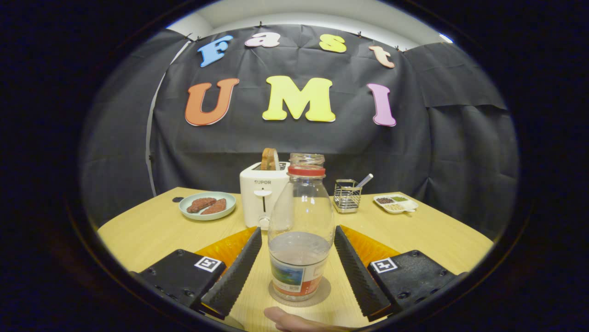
What distance is the white toaster at x=259, y=198 from the camera at? roughly 0.328 m
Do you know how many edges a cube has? Twelve edges
From the camera, how far is the green plate at x=207, y=205? roughly 0.431 m
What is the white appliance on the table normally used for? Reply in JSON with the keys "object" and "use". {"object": "toaster", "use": "toasting slices of bread"}
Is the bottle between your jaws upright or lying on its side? The bottle is standing upright.
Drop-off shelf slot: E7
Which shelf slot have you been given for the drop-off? The drop-off shelf slot is E7.
In three-dimensional space, how far apart are the white toaster at x=259, y=198 and the divided white dish at x=395, y=204? roughly 0.450 m
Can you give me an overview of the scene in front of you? I see a light wooden table with a glass bottle between my gripper's jaws and several kitchen items behind it, including a plate with brown food, a small wire basket and a divided dish. Black cloth hangs behind the table, with colourful letters on it spelling 'Fast UMI'.
At what distance from the camera does the divided white dish at x=395, y=204 appear? roughly 0.443 m
